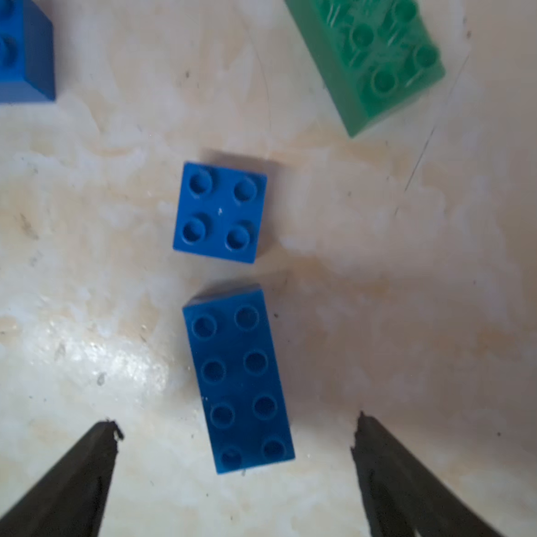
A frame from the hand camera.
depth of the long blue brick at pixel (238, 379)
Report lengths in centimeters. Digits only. 12.0
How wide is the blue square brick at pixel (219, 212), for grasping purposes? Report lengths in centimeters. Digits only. 3.2
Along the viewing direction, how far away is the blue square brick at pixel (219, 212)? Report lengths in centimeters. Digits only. 11.8
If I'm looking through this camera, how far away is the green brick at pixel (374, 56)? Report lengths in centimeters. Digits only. 11.3
